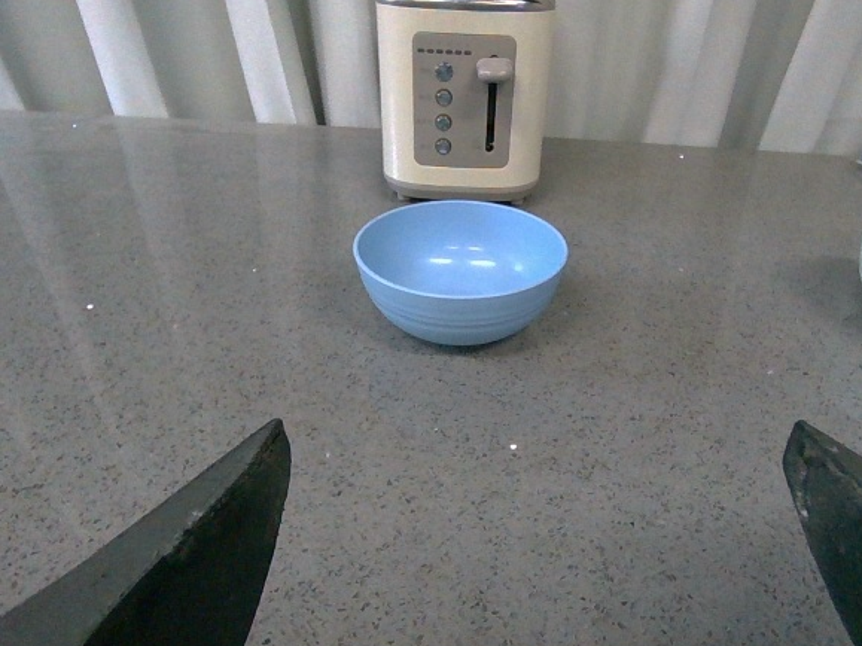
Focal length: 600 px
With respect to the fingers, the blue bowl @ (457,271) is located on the left.
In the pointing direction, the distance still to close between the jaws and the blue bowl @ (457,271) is 325mm.
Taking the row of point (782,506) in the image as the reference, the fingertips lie above it.
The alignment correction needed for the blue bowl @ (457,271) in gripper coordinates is 22mm left and 124mm down.
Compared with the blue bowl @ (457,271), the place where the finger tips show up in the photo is lower.
